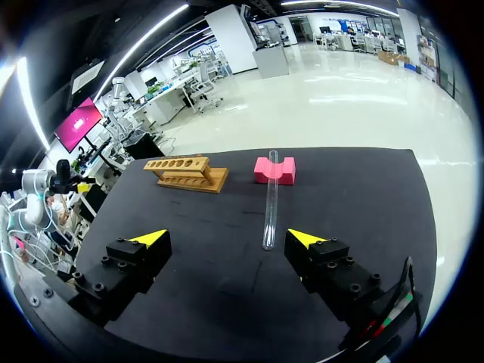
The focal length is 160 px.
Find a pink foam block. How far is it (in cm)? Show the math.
Location: (284, 174)
Edge pixels: (254, 171), (295, 171)
Size in pixels = 295 - 254 = 41 px
Real size ≈ 8.2 cm
Depth = focal length * real size / size in pixels = 160 * 8.2 / 41 = 32.0 cm
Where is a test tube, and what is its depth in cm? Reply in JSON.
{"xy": [273, 184], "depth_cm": 30.5}
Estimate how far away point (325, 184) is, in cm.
27.9
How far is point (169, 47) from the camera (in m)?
4.524
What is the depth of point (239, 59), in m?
3.957
